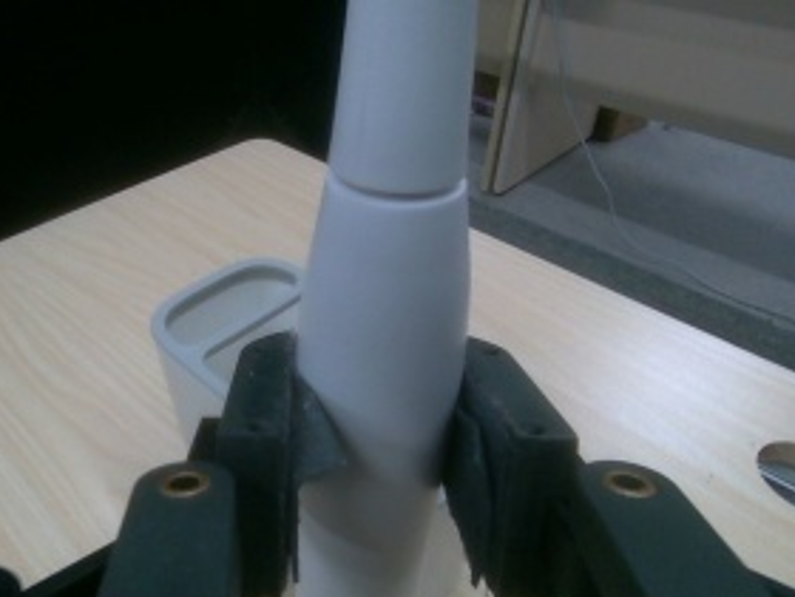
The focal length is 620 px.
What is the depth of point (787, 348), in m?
1.356
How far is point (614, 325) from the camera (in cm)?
42.9
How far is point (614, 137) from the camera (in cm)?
209.3
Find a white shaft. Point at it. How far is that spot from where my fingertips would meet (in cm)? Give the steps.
Where the fingertips would meet: pixel (360, 377), depth ≈ 11.2 cm
White shaft: pixel (384, 282), depth ≈ 7.8 cm
Forward = object depth − fingertip depth = 7.8 − 11.2 = -3.4 cm
Right of the fingertips ≈ 0.0 cm
Down from the fingertips ≈ -1.4 cm
Distance = √(forward² + right² + down²) = √((-3.4)² + 0.0² + (-1.4)²) = 3.7 cm
